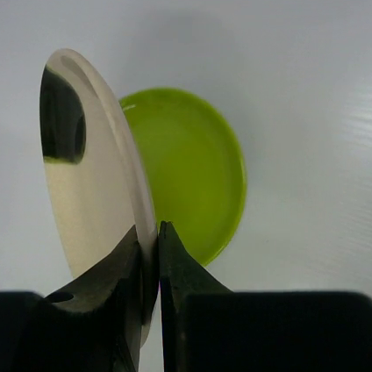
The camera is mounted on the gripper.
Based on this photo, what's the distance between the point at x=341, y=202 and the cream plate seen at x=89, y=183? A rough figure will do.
Approximately 0.17 m
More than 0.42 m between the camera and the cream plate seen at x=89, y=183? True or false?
False
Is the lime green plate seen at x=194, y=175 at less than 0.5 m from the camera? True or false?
True
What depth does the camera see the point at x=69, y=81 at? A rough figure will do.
Approximately 0.16 m
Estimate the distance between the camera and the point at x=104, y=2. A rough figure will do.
Approximately 0.32 m
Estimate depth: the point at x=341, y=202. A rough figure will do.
Approximately 0.24 m
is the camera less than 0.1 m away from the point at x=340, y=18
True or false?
False
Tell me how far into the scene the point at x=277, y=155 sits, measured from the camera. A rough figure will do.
Approximately 0.26 m
